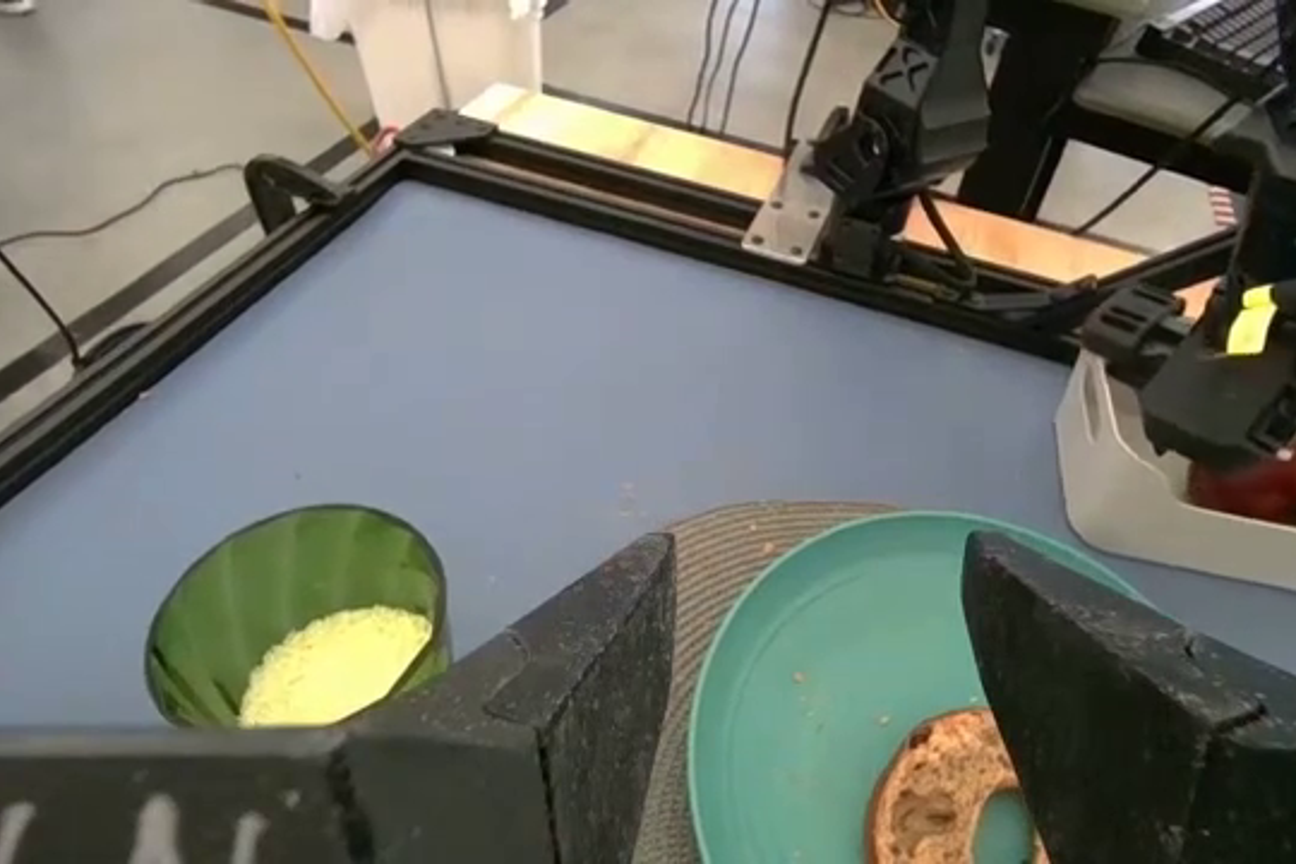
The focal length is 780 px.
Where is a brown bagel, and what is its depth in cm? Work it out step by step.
Pixel: (949, 771)
Edge pixels: (891, 762), (977, 818)
Apparent size = sqrt((977 - 891)^2 + (818 - 762)^2) = 103 px
Real size ≈ 4.0 cm
Distance = focal length * real size / apparent size = 780 * 4.0 / 103 = 30.3 cm
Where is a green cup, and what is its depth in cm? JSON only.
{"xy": [330, 560], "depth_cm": 29.2}
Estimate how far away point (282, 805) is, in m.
0.035
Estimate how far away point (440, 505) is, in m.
0.419
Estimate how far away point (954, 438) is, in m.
0.496
